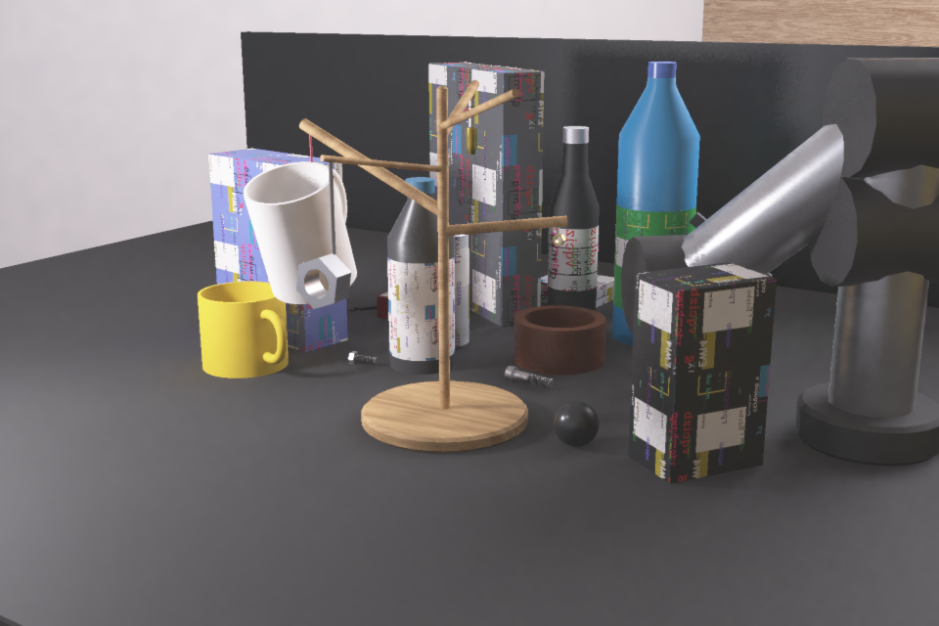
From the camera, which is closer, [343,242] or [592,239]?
[343,242]

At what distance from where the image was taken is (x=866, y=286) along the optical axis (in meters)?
0.937

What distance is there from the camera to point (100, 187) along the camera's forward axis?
11.079 ft

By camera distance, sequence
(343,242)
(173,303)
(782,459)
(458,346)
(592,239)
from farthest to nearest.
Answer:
(173,303) > (592,239) > (458,346) > (343,242) > (782,459)

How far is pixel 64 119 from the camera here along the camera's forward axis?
3270 millimetres

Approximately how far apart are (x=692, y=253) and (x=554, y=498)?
0.279 m

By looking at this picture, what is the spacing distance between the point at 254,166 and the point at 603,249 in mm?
634

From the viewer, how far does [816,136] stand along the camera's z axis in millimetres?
948

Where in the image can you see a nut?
[312, 282]

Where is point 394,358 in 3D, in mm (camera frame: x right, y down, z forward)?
(-79, 48, 1188)

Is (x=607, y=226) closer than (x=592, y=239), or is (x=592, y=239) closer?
(x=592, y=239)

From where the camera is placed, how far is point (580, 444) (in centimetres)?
97.8

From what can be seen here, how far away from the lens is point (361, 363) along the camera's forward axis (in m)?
1.214

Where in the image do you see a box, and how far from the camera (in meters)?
(700,370), 0.897 meters

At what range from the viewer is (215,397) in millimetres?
1112

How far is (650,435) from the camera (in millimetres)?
931

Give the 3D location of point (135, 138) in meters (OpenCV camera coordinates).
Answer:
(-1.011, -0.529, 3.409)

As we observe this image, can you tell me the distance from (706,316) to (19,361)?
29.79 inches

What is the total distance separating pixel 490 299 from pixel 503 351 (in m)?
0.123
